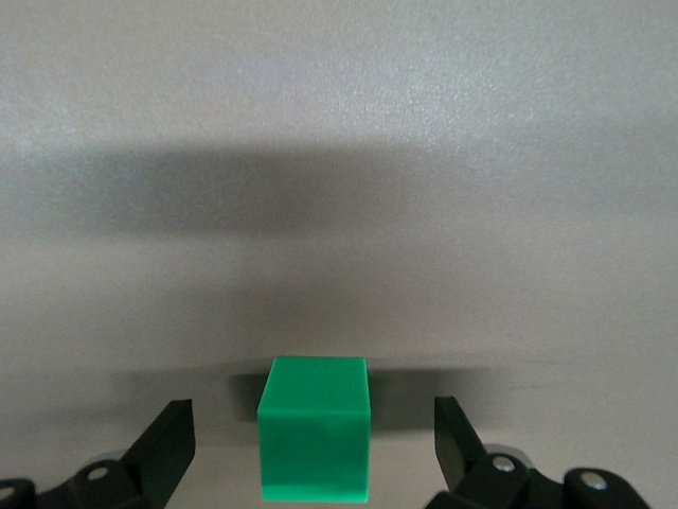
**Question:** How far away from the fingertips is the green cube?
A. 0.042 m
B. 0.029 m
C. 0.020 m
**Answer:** A.

